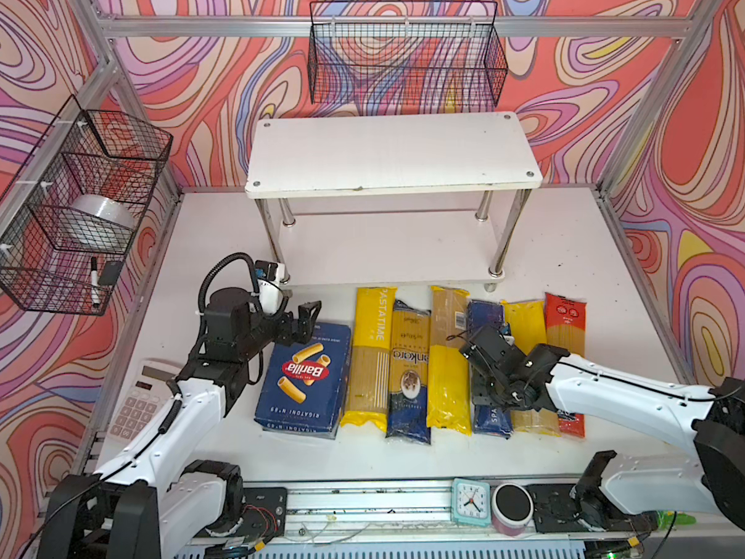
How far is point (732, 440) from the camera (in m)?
0.43
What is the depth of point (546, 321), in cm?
95.9
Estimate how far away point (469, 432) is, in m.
0.83
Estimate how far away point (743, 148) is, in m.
0.82
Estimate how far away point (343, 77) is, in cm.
104.0
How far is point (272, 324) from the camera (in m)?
0.76
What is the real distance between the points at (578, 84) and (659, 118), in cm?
20.8
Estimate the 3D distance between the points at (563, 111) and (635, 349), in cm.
57.6
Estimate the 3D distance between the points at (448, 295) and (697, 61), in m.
0.71
